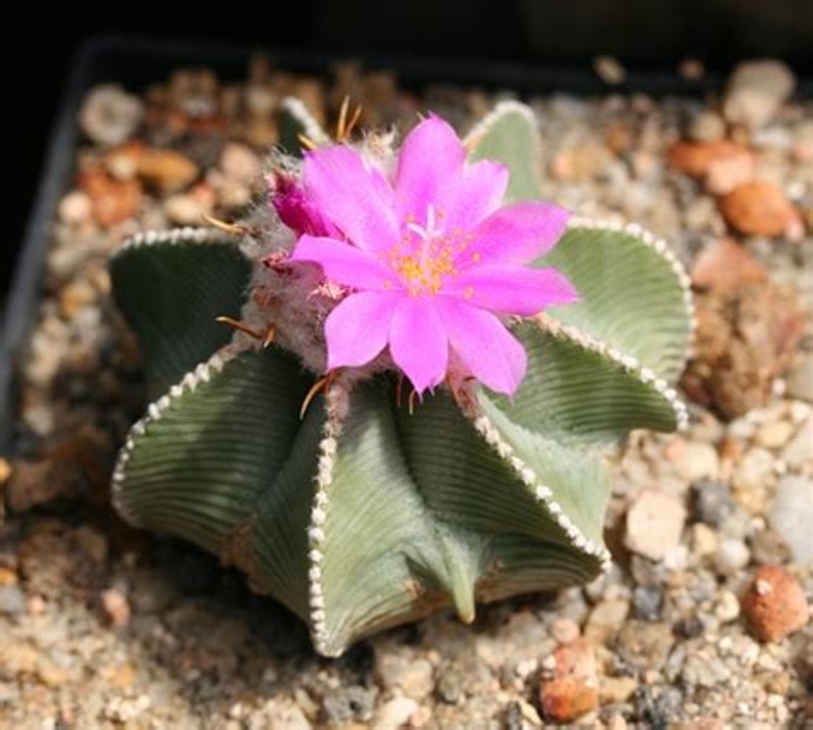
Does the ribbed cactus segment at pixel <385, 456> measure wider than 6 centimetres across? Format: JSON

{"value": false}

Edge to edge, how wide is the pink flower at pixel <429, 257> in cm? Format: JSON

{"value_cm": 2.4}

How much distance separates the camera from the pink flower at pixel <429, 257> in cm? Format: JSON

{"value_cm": 19.0}

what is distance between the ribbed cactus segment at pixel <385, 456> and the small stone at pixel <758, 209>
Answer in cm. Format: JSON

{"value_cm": 6.8}

